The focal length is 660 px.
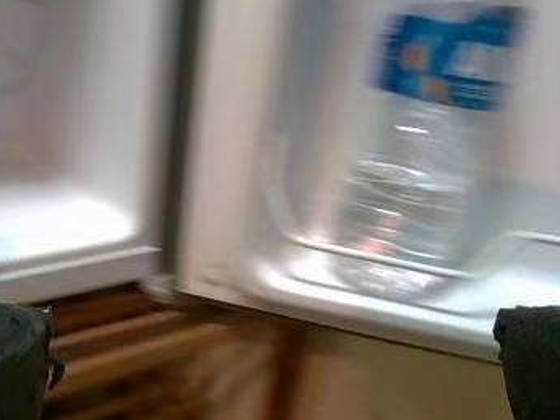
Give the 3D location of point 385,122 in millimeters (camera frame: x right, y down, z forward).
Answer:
(50, -41, 321)

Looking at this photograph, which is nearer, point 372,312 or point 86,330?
point 372,312

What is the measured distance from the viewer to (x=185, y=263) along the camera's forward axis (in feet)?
1.365

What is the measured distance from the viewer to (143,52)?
0.415 metres

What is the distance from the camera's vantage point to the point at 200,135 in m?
0.387

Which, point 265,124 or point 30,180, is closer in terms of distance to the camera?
point 265,124

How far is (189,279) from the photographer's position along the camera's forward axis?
0.416m

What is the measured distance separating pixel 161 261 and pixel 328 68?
0.608ft

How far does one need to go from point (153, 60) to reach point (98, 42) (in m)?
0.067

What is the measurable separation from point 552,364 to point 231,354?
0.402 metres

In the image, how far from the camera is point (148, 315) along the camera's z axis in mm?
436

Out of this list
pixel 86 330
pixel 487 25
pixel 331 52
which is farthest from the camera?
pixel 86 330

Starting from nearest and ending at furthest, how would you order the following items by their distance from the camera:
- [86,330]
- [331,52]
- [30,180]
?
[331,52]
[86,330]
[30,180]

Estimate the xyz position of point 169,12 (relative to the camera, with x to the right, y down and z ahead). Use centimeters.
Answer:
(-6.7, -11.8, 39.8)

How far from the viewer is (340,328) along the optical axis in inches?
13.23

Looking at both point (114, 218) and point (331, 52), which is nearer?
point (331, 52)

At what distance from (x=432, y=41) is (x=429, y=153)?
4.9cm

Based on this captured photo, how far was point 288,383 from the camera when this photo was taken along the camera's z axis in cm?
51.6

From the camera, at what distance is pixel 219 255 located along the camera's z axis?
1.290 ft

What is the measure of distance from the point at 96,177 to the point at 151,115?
83 millimetres

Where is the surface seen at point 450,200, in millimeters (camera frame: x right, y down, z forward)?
(79, -4, 315)

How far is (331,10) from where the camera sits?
329mm

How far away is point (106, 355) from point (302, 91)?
0.194 m
